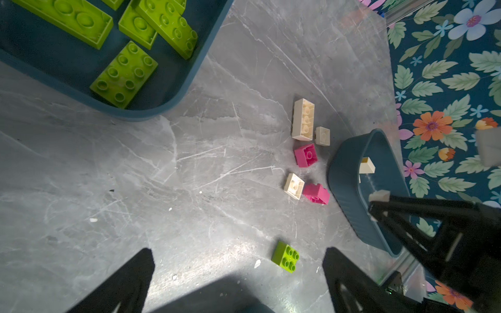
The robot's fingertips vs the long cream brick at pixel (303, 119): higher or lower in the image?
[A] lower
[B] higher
A
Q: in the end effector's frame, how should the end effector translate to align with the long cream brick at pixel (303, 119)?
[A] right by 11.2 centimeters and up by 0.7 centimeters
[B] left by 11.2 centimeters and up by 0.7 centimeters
A
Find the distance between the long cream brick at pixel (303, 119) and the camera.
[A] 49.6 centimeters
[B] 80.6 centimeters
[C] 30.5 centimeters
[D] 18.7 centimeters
C
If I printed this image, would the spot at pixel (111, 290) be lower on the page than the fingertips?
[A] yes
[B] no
A
